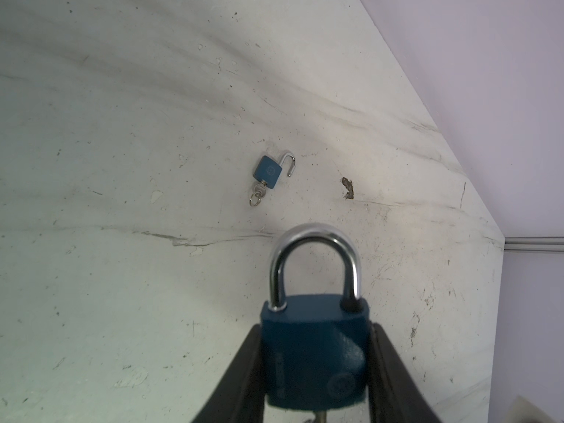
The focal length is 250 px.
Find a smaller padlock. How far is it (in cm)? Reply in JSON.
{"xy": [268, 170], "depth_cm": 26.4}
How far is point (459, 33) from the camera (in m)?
0.41
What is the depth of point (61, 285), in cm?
16.9
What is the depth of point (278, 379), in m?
0.08
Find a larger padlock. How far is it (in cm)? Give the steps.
Location: (315, 327)
Opposite edges: (260, 316), (368, 318)
Size in pixels = sqrt((368 - 260)^2 + (318 - 316)^2) = 108 px
True size ≈ 3.6 cm
Depth = focal length * true size / size in pixels = 250 * 3.6 / 108 = 8.3 cm
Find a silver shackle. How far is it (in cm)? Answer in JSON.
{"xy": [322, 233], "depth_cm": 8.4}
